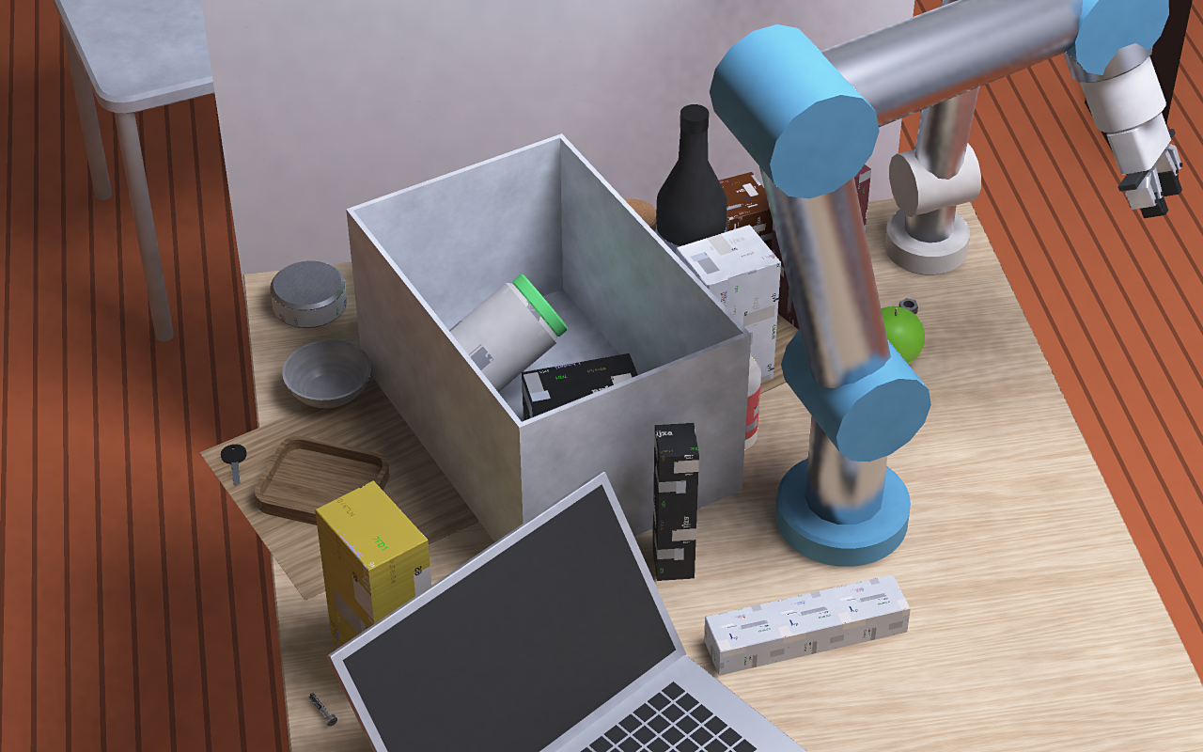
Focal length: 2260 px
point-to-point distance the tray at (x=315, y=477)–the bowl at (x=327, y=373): 16 centimeters
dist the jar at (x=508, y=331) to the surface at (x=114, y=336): 130 centimeters
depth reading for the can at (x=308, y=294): 255 centimeters
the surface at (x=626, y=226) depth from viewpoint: 238 centimeters
